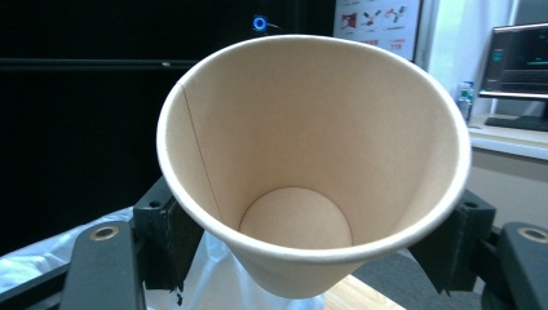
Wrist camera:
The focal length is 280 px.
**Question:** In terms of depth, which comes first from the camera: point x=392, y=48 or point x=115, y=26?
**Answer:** point x=115, y=26

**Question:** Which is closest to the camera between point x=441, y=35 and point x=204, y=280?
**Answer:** point x=204, y=280

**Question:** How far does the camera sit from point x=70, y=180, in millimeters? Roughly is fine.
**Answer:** 1091

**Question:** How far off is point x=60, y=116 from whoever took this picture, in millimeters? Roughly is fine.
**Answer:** 1014

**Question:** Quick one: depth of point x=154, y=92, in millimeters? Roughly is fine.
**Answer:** 1207

